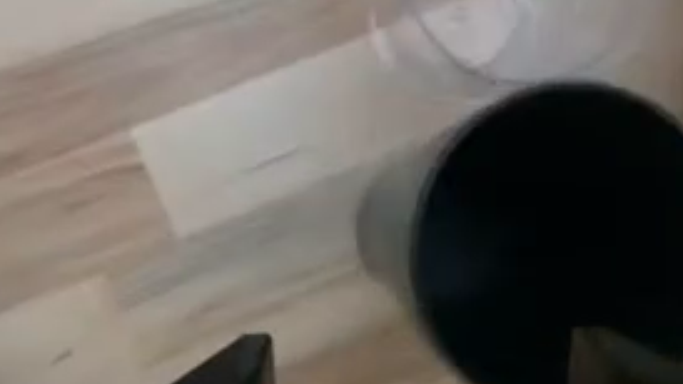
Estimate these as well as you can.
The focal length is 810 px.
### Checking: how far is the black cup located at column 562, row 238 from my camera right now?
26.6 centimeters.

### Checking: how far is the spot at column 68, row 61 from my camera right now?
28.8 centimeters.

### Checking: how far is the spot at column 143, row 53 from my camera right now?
29.2 centimeters.

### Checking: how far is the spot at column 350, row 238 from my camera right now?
30.3 centimeters.

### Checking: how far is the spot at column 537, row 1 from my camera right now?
31.2 centimeters.

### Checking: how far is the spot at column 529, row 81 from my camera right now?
31.2 centimeters.

